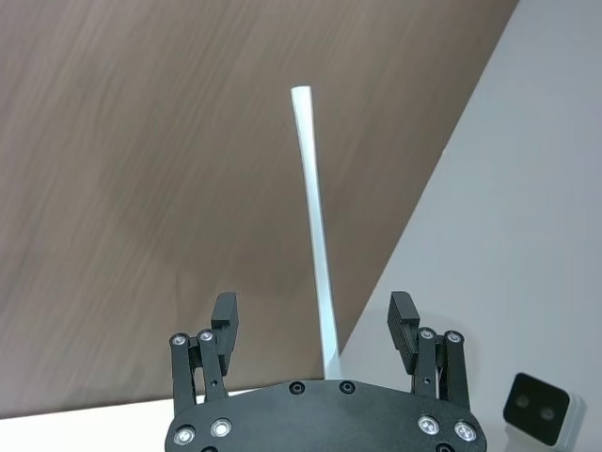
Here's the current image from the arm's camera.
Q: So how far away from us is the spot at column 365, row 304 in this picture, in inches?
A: 31.6 inches
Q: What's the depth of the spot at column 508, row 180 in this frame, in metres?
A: 0.634 metres
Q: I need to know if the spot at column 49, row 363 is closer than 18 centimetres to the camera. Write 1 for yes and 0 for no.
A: 0
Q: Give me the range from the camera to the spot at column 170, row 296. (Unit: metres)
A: 0.456 metres
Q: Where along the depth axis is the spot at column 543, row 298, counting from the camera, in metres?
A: 0.552 metres
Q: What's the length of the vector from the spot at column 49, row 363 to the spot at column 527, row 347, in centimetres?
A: 63.2 centimetres
